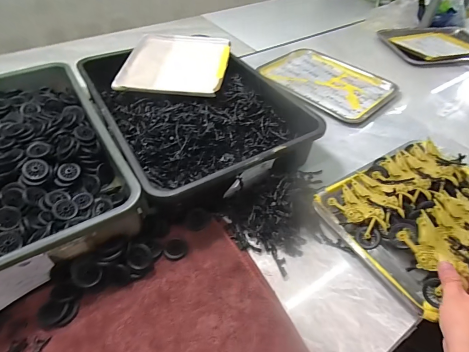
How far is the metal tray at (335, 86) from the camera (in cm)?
84.9
